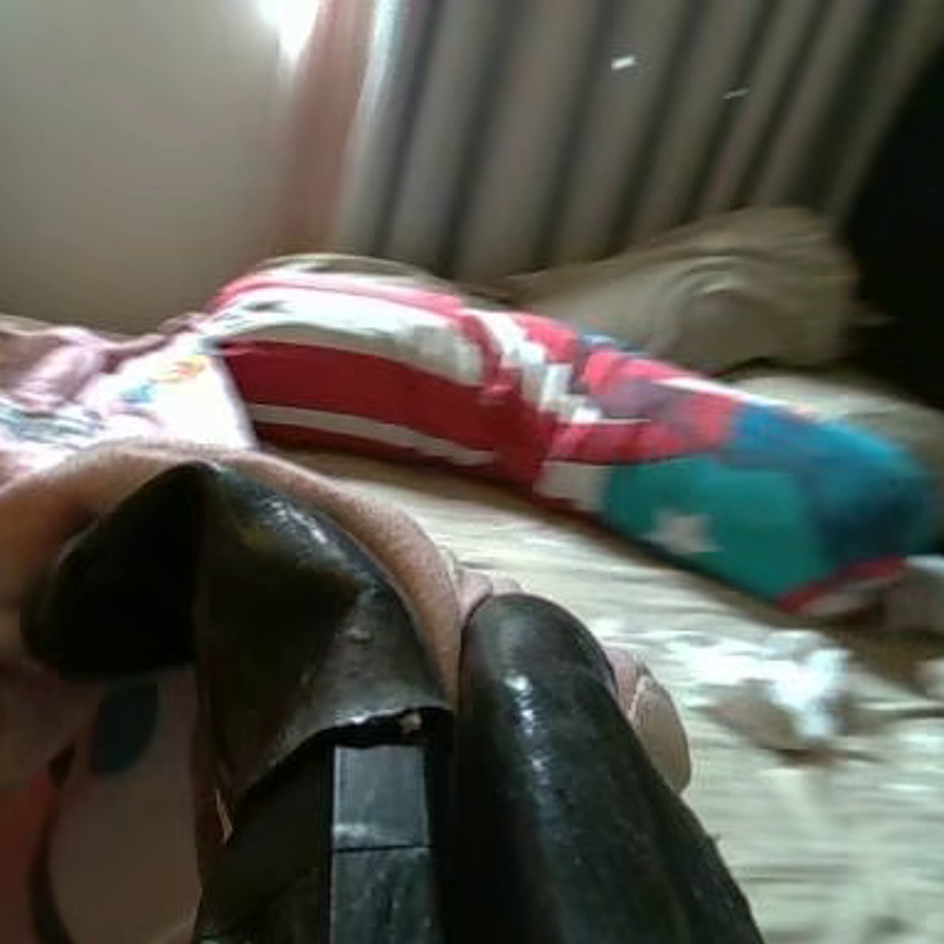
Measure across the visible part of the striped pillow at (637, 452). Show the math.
Actual size ≈ 82.3 cm
Edge pixels: (208, 317), (927, 544)
Size in the image = √((927 - 208)² + (544 - 317)²) = 754 px
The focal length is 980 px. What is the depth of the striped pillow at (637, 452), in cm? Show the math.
Depth = focal length × actual size / size in the image = 980 × 82.3 / 754 = 107.0 cm
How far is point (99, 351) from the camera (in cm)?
119.3
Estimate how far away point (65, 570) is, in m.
0.093
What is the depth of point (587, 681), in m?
0.071
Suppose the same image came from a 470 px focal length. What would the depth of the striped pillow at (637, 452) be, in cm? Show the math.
Depth = focal length × actual size / size in the image = 470 × 82.3 / 754 = 51.3 cm
